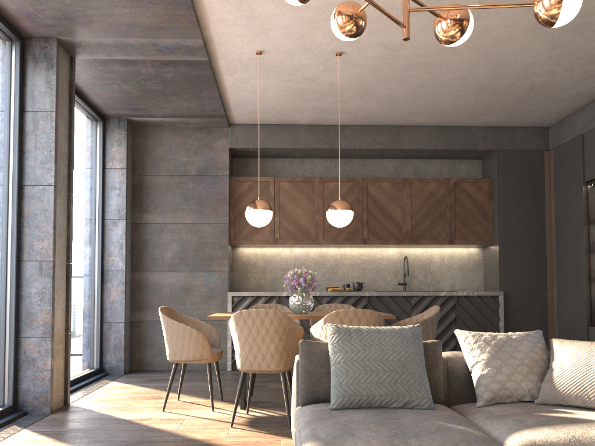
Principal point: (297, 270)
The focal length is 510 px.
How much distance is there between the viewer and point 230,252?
262 inches

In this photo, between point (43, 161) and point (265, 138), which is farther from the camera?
point (265, 138)

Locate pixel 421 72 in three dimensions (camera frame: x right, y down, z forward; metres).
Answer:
(1.19, -1.89, 4.93)

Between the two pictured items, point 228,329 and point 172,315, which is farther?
point 228,329

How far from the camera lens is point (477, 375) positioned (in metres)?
2.72

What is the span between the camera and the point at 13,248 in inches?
157

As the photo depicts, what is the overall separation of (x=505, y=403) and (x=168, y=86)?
4.24m

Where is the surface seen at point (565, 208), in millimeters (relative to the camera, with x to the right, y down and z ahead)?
(3228, -739, 6190)

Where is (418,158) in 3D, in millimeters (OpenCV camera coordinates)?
(1629, -1511, 6934)

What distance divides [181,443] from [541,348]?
7.26 feet

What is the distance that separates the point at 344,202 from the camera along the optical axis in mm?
4378

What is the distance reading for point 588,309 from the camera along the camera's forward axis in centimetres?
576

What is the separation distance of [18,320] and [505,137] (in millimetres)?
5837

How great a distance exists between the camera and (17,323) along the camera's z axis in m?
4.00

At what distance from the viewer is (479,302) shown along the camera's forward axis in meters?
6.35

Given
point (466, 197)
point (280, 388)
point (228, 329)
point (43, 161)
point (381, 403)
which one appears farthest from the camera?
point (466, 197)

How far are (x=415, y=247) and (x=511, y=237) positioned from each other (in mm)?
1189

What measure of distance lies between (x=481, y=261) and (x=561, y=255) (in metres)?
1.00

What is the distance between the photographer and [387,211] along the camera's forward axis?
6585 millimetres

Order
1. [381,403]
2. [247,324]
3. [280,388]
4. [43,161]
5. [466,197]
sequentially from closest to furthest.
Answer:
[381,403]
[247,324]
[43,161]
[280,388]
[466,197]

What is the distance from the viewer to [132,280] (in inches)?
248

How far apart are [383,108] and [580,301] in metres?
3.16
